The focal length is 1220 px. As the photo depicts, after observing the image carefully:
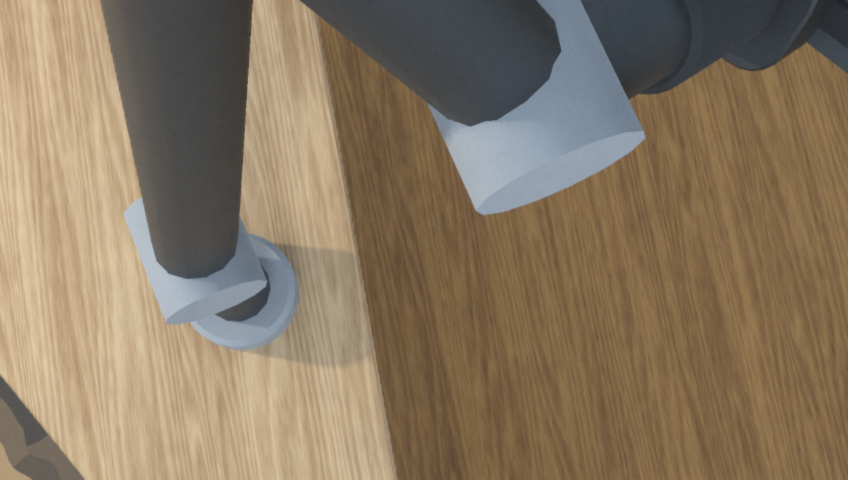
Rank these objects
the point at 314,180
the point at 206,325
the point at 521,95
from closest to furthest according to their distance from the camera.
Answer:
the point at 521,95 → the point at 206,325 → the point at 314,180

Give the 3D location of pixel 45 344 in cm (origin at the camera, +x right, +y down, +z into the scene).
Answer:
(-27.0, 7.4, 86.7)

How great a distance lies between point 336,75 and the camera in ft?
5.322

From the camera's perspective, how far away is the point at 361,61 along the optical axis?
5.334ft

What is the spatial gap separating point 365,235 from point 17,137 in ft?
2.384

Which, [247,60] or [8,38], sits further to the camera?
[8,38]

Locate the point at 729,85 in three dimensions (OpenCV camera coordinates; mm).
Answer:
(407, -206, 1618)

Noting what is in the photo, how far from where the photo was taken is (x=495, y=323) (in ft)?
5.122

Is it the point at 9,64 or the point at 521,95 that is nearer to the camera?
the point at 521,95

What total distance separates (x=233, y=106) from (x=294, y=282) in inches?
16.44

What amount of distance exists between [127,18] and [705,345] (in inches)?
51.28

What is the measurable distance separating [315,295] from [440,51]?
1.793 feet

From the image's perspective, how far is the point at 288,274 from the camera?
2.758 ft

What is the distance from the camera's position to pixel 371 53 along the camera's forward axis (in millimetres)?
347

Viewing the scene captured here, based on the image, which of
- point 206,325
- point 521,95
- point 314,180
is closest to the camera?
point 521,95

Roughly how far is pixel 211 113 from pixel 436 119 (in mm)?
80

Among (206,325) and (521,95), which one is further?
(206,325)

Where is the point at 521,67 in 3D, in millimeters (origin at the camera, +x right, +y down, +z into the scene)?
(29, -51, 363)

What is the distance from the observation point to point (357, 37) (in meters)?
0.335

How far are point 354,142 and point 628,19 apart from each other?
3.955ft

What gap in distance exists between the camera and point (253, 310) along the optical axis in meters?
0.815

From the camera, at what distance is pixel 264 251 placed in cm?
84.3

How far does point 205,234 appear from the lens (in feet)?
1.872
